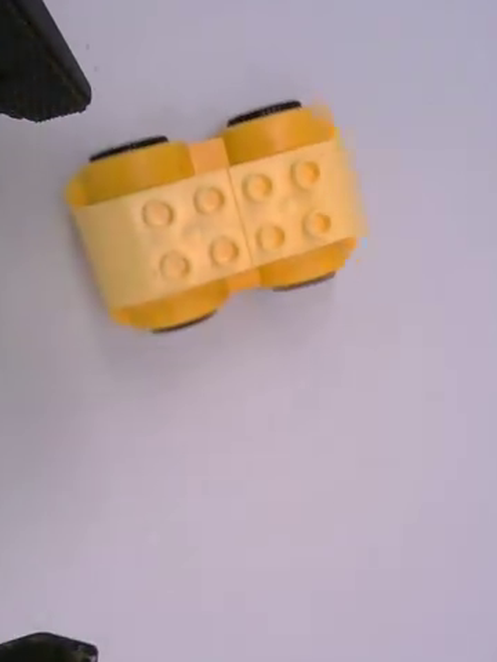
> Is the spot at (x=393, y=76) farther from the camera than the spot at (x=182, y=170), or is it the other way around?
The spot at (x=393, y=76)
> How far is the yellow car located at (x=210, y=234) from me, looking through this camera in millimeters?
169 millimetres
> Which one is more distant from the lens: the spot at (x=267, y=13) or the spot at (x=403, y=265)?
The spot at (x=403, y=265)
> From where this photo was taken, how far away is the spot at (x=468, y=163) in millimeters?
233 millimetres
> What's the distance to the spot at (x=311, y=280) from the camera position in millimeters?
195 millimetres
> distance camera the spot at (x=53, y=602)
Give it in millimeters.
220 millimetres
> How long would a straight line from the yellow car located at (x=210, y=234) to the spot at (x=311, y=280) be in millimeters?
44 millimetres
